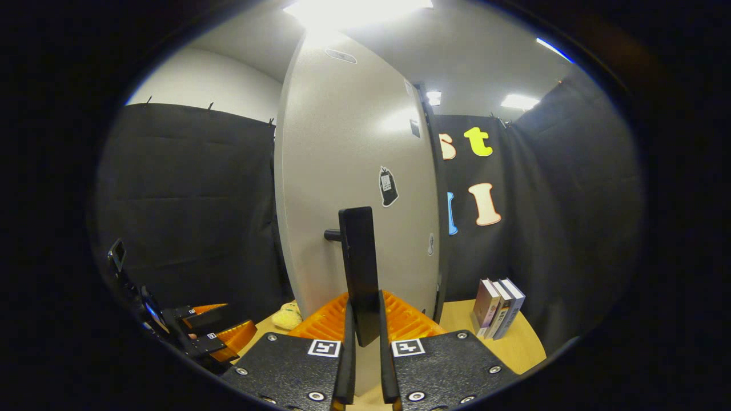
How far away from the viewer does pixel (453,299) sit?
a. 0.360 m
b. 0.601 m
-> a.
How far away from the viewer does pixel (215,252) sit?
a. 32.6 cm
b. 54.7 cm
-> a.
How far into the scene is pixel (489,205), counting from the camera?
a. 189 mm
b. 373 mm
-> b.
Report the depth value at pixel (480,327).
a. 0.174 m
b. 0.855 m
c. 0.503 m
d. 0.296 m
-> a.
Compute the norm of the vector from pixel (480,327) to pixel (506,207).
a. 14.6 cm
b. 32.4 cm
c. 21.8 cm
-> b.
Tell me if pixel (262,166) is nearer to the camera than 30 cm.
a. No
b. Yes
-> a.
